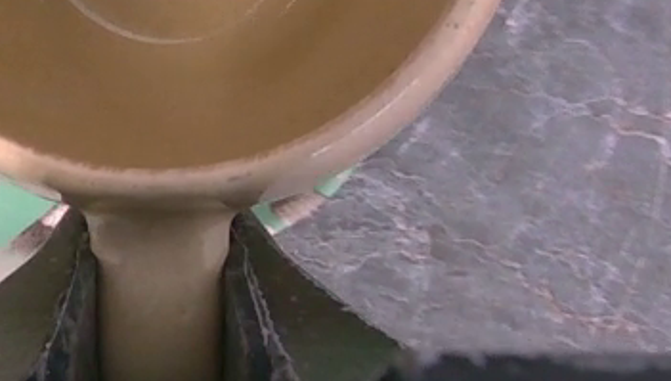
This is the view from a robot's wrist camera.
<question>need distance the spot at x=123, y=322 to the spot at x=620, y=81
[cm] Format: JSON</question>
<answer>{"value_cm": 17.9}</answer>
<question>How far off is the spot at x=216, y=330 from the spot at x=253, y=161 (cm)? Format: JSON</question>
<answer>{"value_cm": 2.8}</answer>
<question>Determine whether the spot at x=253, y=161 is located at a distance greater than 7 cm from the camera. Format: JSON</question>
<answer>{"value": true}</answer>
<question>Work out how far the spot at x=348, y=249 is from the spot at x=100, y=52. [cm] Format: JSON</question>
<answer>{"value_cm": 11.1}</answer>
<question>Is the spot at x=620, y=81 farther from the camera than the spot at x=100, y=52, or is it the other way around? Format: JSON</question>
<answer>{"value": "spot at x=620, y=81"}</answer>
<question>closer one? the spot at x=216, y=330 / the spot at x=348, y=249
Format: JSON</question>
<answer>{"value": "spot at x=216, y=330"}</answer>
